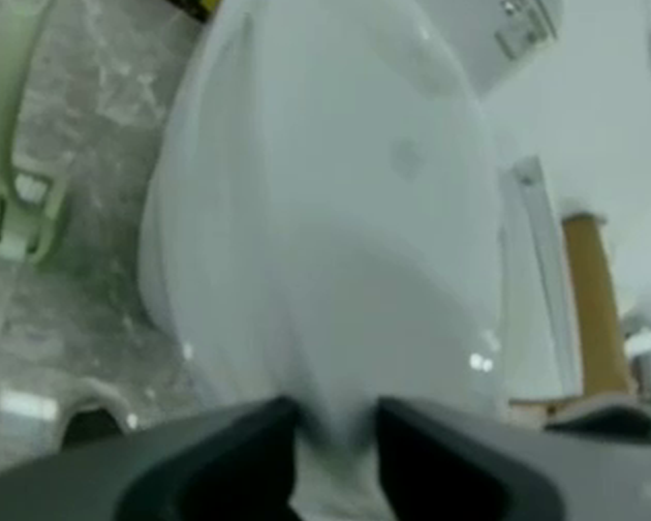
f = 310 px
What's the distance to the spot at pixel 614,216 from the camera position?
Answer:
116 centimetres
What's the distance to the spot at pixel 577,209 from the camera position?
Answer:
117 centimetres
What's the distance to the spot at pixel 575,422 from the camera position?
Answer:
16 centimetres
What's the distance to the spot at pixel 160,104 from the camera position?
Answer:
54 centimetres
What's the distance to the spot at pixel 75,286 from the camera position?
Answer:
39 centimetres
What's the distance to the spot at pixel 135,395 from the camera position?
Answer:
41 centimetres
